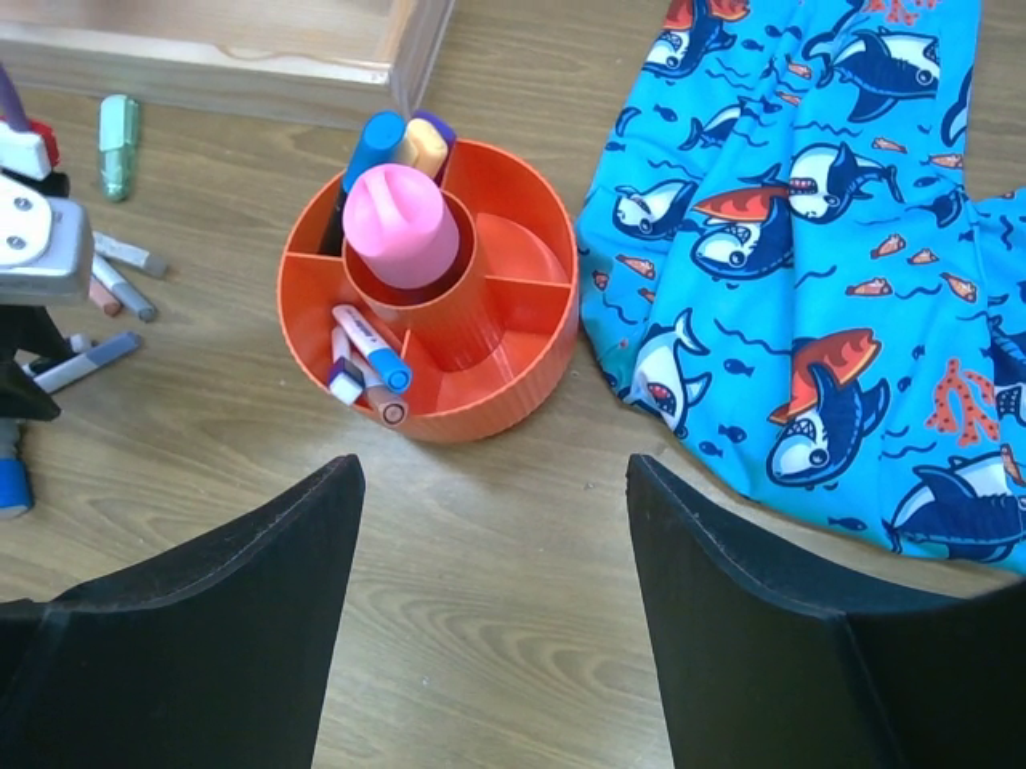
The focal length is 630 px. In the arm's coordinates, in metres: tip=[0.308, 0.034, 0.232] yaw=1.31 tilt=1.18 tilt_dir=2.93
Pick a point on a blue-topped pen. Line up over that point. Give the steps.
Blue-topped pen: at (379, 143)
Going straight down, the gripper lands at: (555, 537)
Gap right in the image ~ -0.058 m
Gap up in the image ~ 0.150 m
Image right, in the arm's axes = (cos(yaw), sin(yaw)) = (cos(1.31), sin(1.31)) = (0.258, 0.966)
Image up, in the arm's axes = (-sin(yaw), cos(yaw)) = (-0.966, 0.258)
Move = gap right * image right + gap up * image up = -0.058 * (0.258, 0.966) + 0.150 * (-0.966, 0.258) = (-0.160, -0.017) m
Target = tip + move = (0.308, 0.034) + (-0.160, -0.017) = (0.148, 0.017) m
Distance to move = sqrt((-0.160)**2 + (-0.017)**2) = 0.161 m
Already lined up (within 0.02 m)? 0.161 >= 0.02, so no
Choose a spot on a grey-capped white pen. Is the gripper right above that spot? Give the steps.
Grey-capped white pen: at (105, 273)
Going straight down, the gripper lands at: (555, 537)
Gap right in the image ~ -0.301 m
Gap up in the image ~ 0.179 m
Image right, in the arm's axes = (cos(yaw), sin(yaw)) = (cos(1.31), sin(1.31)) = (0.258, 0.966)
Image up, in the arm's axes = (-sin(yaw), cos(yaw)) = (-0.966, 0.258)
Move = gap right * image right + gap up * image up = -0.301 * (0.258, 0.966) + 0.179 * (-0.966, 0.258) = (-0.251, -0.245) m
Target = tip + move = (0.308, 0.034) + (-0.251, -0.245) = (0.057, -0.211) m
Distance to move = sqrt((-0.251)**2 + (-0.245)**2) = 0.351 m
Lined up (within 0.02 m)? 0.351 >= 0.02, so no
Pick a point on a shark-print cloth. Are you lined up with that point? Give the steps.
Shark-print cloth: at (803, 297)
Going straight down, the gripper lands at: (555, 537)
Gap right in the image ~ 0.134 m
Gap up in the image ~ 0.111 m
Image right, in the arm's axes = (cos(yaw), sin(yaw)) = (cos(1.31), sin(1.31)) = (0.258, 0.966)
Image up, in the arm's axes = (-sin(yaw), cos(yaw)) = (-0.966, 0.258)
Move = gap right * image right + gap up * image up = 0.134 * (0.258, 0.966) + 0.111 * (-0.966, 0.258) = (-0.073, 0.158) m
Target = tip + move = (0.308, 0.034) + (-0.073, 0.158) = (0.235, 0.192) m
Distance to move = sqrt((-0.073)**2 + 0.158**2) = 0.174 m
Lined up (within 0.02 m)? 0.174 >= 0.02, so no
